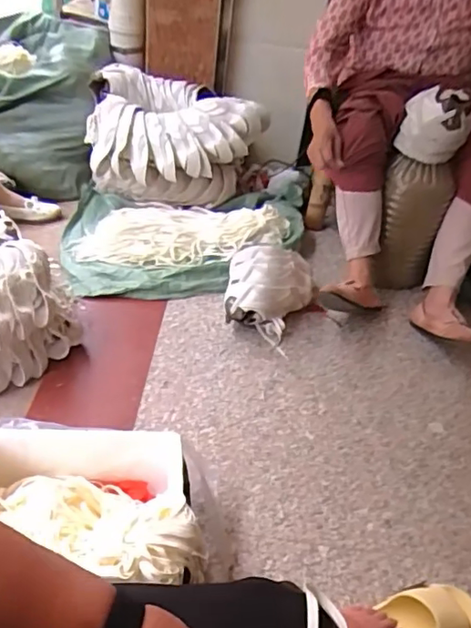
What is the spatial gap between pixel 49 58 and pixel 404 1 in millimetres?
1145

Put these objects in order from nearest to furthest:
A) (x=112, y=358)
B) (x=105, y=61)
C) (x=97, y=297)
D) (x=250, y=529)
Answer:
(x=250, y=529), (x=112, y=358), (x=97, y=297), (x=105, y=61)

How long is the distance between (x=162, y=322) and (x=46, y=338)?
284 mm

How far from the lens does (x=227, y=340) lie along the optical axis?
1.367 meters

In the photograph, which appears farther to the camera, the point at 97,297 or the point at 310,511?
the point at 97,297

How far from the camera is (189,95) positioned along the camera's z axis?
5.941ft

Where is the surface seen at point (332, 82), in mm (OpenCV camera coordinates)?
(233, -548, 1485)

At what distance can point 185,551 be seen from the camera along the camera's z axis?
28.75 inches

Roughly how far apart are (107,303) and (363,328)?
64.5 cm

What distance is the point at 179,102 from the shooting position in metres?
1.827

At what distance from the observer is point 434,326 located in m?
1.378

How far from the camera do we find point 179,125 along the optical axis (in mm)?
1738

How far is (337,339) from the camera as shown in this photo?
1.409 metres

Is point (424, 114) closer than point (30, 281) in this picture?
No

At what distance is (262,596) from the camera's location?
0.464 m

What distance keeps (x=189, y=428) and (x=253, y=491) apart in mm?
195

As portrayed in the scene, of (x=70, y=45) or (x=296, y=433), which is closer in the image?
(x=296, y=433)

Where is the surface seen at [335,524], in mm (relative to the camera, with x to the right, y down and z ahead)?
(179, 382, 983)

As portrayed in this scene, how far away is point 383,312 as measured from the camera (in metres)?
1.480

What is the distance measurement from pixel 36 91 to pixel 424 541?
174.1 centimetres

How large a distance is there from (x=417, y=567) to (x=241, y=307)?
66.6 centimetres

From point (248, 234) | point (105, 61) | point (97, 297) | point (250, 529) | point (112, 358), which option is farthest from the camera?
point (105, 61)

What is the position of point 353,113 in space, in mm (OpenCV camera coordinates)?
(269, -452, 1408)
